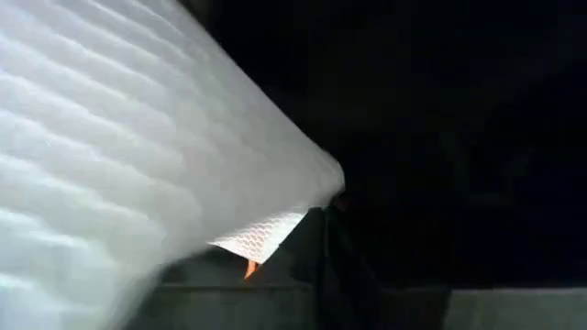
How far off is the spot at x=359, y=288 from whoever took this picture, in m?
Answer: 0.068 m
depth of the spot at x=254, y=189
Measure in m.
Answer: 0.179 m
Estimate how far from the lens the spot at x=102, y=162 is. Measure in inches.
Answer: 6.3 in
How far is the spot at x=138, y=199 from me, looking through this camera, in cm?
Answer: 16.3 cm
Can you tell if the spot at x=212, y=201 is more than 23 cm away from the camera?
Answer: no
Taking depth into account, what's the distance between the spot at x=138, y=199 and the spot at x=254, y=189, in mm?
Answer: 64 mm
